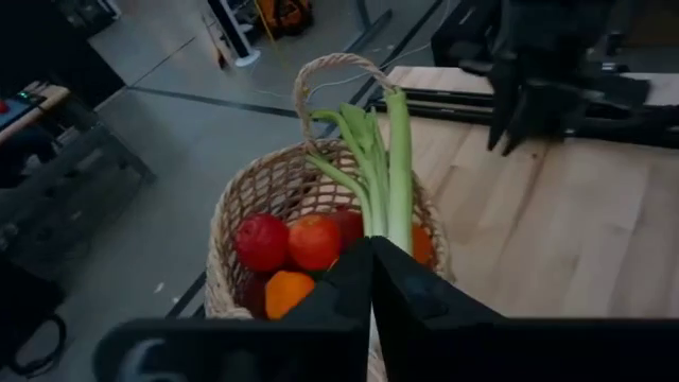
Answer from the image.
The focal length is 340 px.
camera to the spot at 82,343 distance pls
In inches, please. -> 70.7 in
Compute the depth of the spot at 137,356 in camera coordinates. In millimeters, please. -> 34 mm
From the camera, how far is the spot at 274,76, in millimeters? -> 3113 mm
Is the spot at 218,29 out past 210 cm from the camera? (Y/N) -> Y
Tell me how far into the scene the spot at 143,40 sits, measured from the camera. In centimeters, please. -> 432.3 cm
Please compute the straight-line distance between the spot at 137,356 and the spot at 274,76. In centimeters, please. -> 331.7 cm
